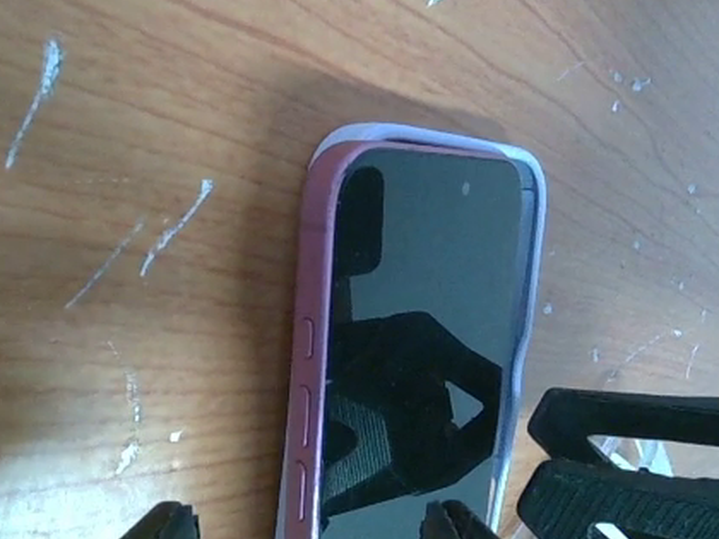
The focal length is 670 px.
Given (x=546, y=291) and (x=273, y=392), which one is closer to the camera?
(x=273, y=392)

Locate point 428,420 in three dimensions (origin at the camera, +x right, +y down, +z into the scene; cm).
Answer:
(1.5, 3.3, 14.7)

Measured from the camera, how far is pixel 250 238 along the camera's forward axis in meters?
0.124

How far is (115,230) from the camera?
103 mm

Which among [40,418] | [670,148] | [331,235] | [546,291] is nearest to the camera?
[40,418]

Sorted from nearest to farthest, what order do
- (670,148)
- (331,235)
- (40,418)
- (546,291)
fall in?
(40,418) → (331,235) → (546,291) → (670,148)

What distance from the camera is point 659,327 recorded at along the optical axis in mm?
302

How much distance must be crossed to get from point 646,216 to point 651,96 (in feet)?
0.148

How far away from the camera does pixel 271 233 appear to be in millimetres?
128

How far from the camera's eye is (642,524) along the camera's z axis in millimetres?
139

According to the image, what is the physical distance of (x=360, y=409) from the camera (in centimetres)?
13.0

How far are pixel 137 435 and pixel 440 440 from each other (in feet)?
0.228

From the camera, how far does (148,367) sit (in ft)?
0.366

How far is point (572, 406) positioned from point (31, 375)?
13.8cm

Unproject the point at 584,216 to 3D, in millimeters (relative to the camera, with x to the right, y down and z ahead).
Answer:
(73, -17, 226)

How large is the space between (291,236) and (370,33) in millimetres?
45

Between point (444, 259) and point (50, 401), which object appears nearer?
point (50, 401)

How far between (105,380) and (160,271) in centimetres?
2.0

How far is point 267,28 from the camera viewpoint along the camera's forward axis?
0.391 ft

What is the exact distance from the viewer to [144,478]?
0.376 ft

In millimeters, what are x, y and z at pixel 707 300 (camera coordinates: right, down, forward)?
(173, 16, 347)
